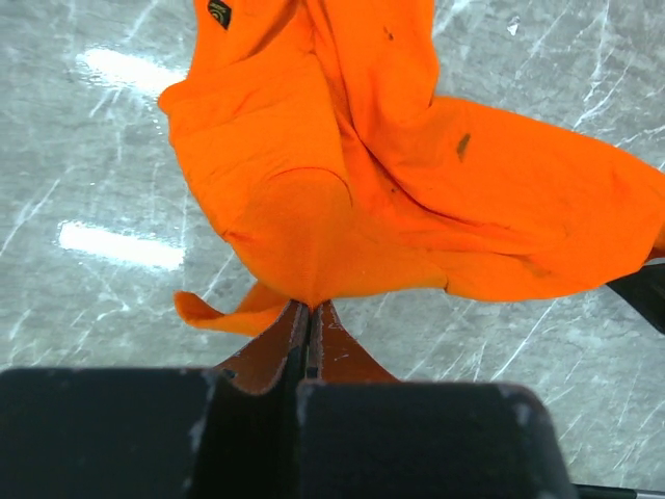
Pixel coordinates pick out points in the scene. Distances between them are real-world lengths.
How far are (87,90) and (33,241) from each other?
0.369 feet

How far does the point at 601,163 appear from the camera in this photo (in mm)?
352

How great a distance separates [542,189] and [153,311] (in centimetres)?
33.5

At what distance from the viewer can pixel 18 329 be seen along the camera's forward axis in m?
0.30

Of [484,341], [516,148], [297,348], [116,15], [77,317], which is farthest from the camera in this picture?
[484,341]

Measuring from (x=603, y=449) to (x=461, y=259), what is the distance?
32.9cm

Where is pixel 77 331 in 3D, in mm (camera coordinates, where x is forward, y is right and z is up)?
(305, -192, -60)

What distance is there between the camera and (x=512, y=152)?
0.34m

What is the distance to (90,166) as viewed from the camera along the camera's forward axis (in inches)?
11.14

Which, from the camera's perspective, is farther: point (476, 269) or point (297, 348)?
point (476, 269)

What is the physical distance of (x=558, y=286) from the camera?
35.6cm

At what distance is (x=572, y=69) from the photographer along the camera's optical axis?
0.35m

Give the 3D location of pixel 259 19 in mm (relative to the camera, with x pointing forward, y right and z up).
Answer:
(270, -48, 156)

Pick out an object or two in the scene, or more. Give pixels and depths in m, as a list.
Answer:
- orange t-shirt (416, 199): 0.318 m

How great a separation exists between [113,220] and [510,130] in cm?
31.8

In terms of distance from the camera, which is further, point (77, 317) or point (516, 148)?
point (516, 148)

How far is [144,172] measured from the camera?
29.2cm

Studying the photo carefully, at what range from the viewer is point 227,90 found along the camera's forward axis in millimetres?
274
